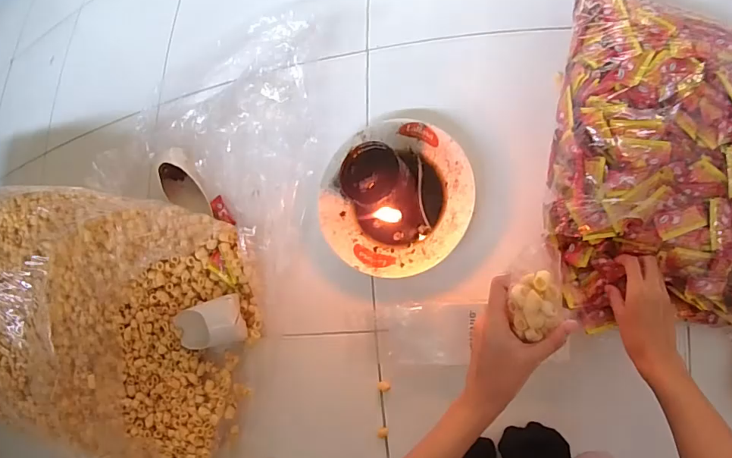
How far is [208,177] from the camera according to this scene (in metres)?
0.632

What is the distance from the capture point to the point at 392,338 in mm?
565

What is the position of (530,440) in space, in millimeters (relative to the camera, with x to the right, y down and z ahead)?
(192, 258, 498)

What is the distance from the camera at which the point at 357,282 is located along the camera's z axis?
1.957 ft

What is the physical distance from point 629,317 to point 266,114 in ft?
1.748

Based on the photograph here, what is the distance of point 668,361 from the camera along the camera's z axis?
0.357 metres

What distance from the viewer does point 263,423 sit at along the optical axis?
0.594 m

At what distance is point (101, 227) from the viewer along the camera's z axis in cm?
60.1

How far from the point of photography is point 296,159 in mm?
635

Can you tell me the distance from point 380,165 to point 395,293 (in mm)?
156

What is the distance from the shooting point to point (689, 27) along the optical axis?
16.03 inches

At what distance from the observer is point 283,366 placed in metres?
0.600

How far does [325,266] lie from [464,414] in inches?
11.61

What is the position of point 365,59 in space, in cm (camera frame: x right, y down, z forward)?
(-0.8, -24.8, 65.7)

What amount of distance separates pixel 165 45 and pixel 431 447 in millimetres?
826

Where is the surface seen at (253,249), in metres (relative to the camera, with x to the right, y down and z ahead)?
(-0.156, 0.025, 0.630)
